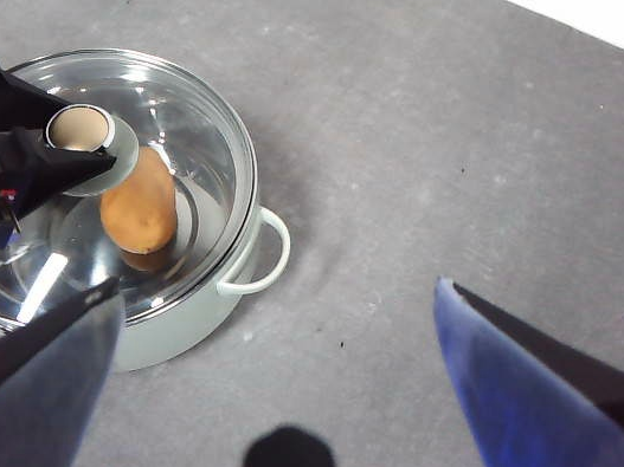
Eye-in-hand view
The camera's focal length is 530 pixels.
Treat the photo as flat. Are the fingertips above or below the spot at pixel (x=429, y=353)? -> above
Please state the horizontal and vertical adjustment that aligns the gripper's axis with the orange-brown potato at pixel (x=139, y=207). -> 11.2 centimetres left; 9.7 centimetres down
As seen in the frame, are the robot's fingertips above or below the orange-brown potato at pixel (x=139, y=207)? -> below
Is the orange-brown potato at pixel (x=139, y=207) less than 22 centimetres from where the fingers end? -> no
